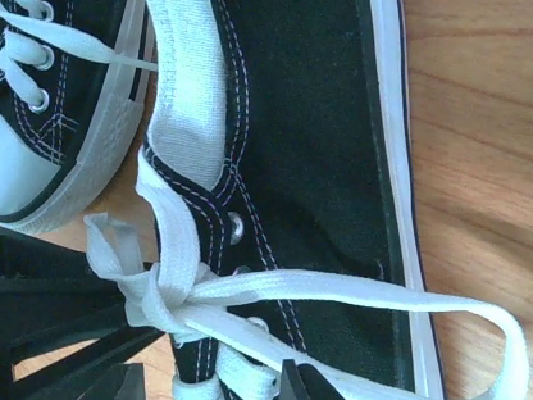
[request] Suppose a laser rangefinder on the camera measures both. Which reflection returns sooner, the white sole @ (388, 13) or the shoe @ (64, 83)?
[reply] the white sole
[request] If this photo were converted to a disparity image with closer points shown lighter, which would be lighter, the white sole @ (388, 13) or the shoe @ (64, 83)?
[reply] the white sole
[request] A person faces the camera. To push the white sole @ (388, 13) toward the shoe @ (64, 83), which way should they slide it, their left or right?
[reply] right
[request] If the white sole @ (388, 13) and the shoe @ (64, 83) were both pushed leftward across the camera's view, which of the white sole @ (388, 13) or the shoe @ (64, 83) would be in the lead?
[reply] the shoe
